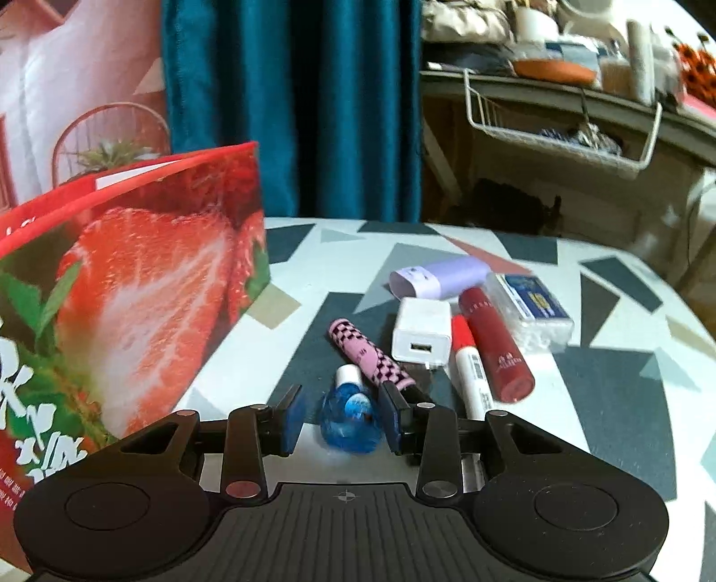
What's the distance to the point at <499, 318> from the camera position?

approx. 217 mm

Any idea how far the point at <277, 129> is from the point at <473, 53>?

approx. 484 mm

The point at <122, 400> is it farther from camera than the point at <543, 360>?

nope

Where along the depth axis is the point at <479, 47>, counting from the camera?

approx. 511 mm

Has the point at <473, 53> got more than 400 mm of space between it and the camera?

yep

